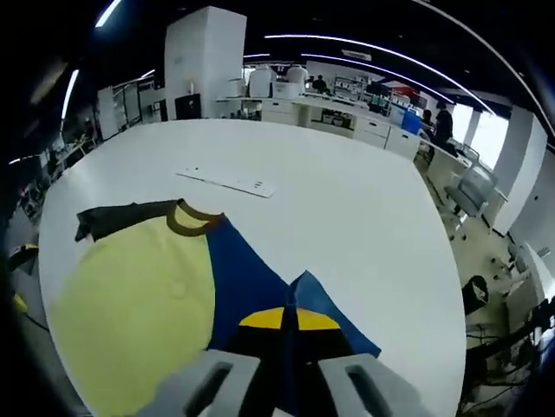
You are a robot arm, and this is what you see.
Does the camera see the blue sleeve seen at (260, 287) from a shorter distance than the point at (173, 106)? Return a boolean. True
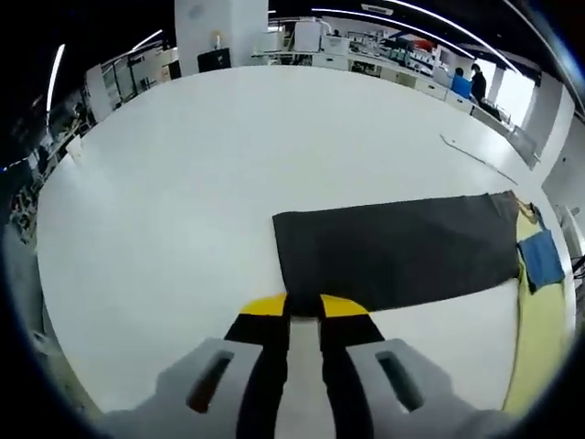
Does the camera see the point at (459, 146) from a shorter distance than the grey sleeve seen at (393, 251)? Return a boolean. False
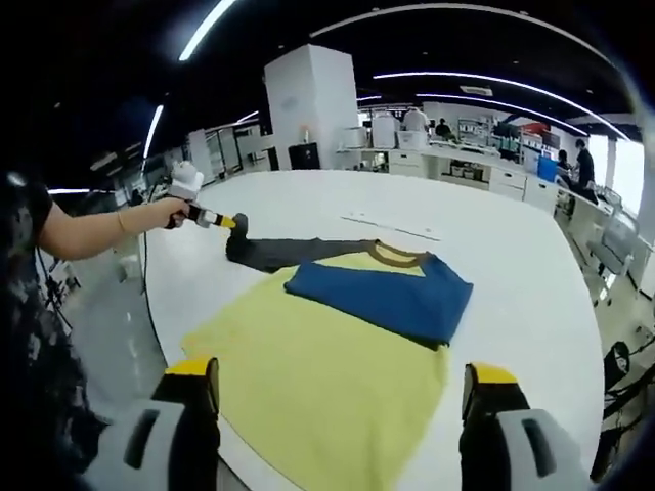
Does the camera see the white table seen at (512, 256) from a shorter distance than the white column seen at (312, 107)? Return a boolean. True
